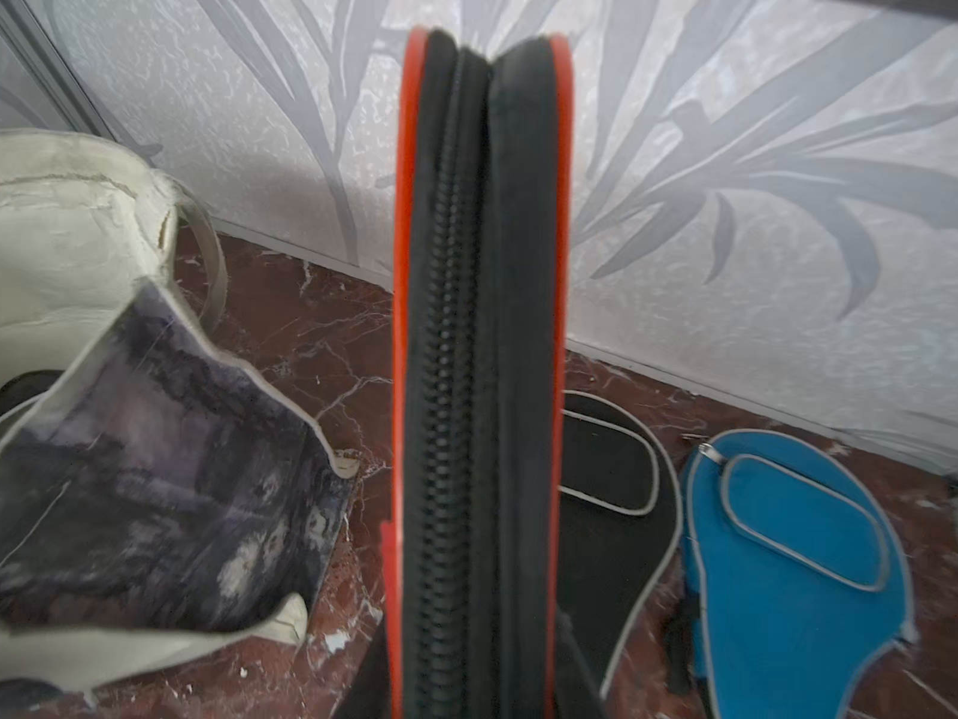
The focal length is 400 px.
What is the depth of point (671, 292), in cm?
44.9
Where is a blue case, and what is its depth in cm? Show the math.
Pixel: (795, 548)
Opposite edges: (685, 574), (909, 574)
Span in pixels = 909 - 685 = 224 px
True span ~ 20.2 cm
Depth = focal length * true span / span in pixels = 400 * 20.2 / 224 = 36.1 cm
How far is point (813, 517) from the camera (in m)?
0.385
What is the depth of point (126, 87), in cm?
51.4
